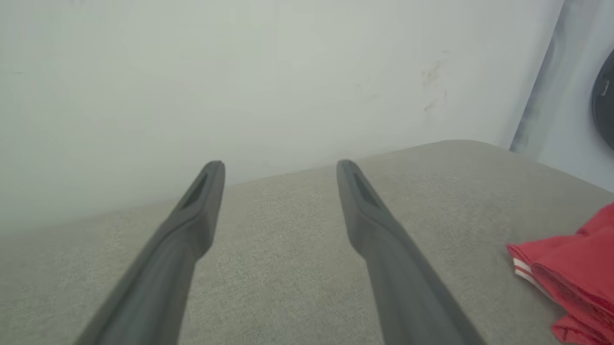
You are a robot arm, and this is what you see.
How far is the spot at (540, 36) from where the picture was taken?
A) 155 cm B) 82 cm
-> B)
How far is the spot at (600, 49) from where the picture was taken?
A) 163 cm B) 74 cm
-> B)
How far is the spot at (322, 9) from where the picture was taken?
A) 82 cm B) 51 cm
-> B)
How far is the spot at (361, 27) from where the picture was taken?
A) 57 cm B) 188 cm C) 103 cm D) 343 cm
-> A)
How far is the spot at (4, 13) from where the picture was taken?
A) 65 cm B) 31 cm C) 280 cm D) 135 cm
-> B)
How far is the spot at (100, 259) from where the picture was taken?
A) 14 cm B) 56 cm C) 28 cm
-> C)
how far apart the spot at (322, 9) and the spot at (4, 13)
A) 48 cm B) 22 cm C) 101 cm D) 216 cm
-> A)
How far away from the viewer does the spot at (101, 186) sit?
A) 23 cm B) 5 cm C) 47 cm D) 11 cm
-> C)
